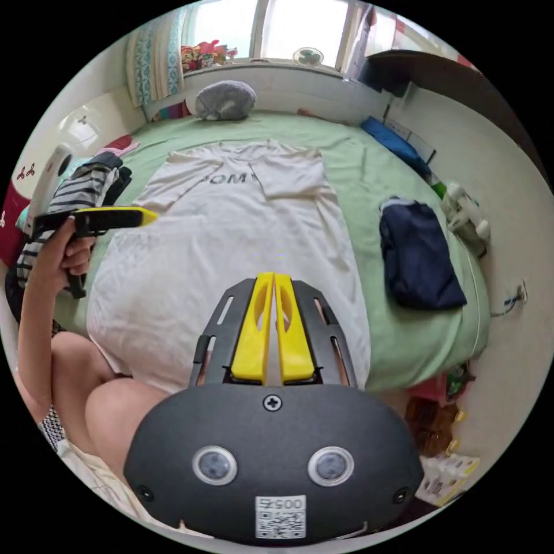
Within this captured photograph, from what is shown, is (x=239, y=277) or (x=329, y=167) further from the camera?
(x=329, y=167)

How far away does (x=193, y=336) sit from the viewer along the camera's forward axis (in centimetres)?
21.1

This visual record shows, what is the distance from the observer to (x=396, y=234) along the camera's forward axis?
0.933 feet

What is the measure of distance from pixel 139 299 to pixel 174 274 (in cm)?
8.6

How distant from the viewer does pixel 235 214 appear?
0.310 meters

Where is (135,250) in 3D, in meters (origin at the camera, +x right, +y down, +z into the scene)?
(-0.321, -0.066, 0.272)

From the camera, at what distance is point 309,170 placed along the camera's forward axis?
1.317 ft

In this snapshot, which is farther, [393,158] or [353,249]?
[393,158]

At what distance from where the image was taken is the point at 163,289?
23.9 cm

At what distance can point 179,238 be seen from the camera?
0.941 feet

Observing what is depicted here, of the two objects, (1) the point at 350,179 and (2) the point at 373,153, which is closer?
(1) the point at 350,179

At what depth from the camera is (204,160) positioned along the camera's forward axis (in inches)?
15.79

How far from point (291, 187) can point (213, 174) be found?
9.26 inches

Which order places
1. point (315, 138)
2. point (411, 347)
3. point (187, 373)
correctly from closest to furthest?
point (187, 373), point (411, 347), point (315, 138)

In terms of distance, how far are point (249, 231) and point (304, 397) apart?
11.24 inches

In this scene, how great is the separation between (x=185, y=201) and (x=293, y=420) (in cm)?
44.6

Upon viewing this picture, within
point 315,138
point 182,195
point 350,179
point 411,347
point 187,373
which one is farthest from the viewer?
point 315,138

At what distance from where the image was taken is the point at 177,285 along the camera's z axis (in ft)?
0.800

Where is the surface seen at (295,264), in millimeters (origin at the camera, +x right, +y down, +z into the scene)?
(28, -28, 269)

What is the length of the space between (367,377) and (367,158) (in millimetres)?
824

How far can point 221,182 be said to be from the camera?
36.3 centimetres

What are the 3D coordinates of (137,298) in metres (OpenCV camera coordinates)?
(-0.262, 0.032, 0.229)

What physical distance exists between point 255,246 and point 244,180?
21.8cm
